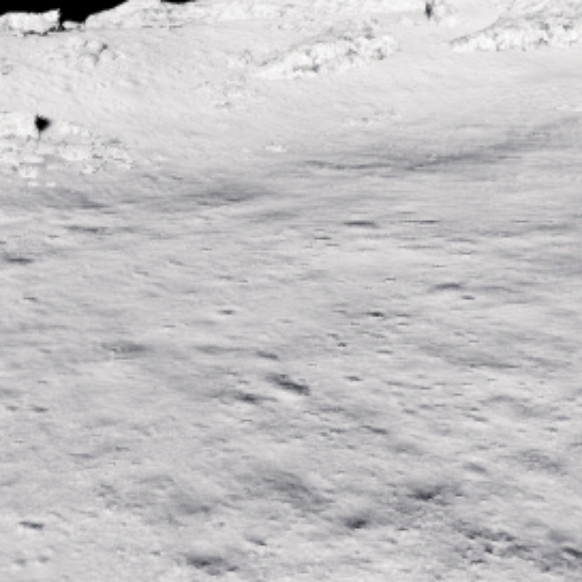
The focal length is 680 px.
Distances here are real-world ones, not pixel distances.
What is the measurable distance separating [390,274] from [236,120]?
23130mm

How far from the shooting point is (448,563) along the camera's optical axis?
1063cm

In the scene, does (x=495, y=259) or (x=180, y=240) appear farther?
(x=180, y=240)

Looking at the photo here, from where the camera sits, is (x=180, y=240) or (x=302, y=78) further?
(x=302, y=78)

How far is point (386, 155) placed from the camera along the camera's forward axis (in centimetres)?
3411

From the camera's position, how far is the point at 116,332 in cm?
1688

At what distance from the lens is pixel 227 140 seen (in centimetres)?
3695

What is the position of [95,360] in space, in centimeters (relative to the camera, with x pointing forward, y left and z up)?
(1568, 444, -147)

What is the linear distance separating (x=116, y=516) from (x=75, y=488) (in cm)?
101

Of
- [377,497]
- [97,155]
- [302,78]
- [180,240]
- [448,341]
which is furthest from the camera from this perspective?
[302,78]

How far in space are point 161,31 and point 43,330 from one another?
42.0 metres

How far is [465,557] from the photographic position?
10733mm

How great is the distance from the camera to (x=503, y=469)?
12428mm

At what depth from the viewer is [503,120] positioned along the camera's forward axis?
1545 inches

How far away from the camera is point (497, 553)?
35.5 ft

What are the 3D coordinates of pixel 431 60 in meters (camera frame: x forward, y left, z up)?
(49.13, -10.34, 17.17)

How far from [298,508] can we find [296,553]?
885 millimetres

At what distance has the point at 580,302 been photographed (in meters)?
17.4

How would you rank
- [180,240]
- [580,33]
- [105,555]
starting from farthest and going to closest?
[580,33], [180,240], [105,555]

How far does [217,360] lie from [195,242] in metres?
7.91

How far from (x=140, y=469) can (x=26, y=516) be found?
1923 millimetres

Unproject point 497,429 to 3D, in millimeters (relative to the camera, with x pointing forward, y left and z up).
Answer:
(13388, -3767, -2414)

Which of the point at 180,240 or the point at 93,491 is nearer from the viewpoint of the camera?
the point at 93,491
